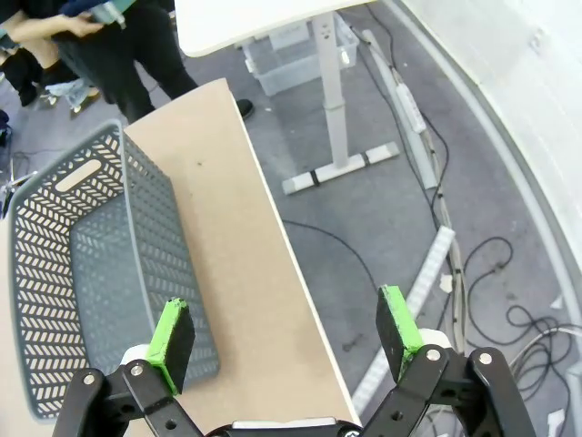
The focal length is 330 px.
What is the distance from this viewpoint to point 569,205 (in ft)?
3.018

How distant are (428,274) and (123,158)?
1.121m

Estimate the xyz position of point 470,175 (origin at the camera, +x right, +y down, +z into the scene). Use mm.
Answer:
(760, -215, 1244)

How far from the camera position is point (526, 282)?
3.476 feet

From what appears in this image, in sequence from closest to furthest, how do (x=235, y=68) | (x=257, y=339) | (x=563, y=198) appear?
1. (x=257, y=339)
2. (x=563, y=198)
3. (x=235, y=68)

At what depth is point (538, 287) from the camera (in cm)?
103.9

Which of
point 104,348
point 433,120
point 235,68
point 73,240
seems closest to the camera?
point 104,348

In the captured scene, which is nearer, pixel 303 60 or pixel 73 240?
pixel 73 240

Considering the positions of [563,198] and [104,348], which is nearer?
[104,348]

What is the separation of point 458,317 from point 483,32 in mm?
1147

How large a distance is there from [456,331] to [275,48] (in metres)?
1.634

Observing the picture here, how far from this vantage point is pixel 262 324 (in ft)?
1.144

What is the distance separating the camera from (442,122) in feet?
4.393

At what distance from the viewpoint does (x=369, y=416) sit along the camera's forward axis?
3.538 feet

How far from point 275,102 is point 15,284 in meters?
1.443

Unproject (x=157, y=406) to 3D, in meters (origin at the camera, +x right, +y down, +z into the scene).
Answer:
(-0.035, 0.048, 0.074)

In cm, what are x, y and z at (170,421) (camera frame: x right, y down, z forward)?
(-3.0, 4.9, 7.0)

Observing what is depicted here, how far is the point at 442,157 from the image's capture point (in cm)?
129.2

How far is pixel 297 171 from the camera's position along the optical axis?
141.1cm

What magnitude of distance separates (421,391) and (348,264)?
3.927 ft

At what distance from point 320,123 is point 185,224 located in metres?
1.188

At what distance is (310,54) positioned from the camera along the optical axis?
160.3cm
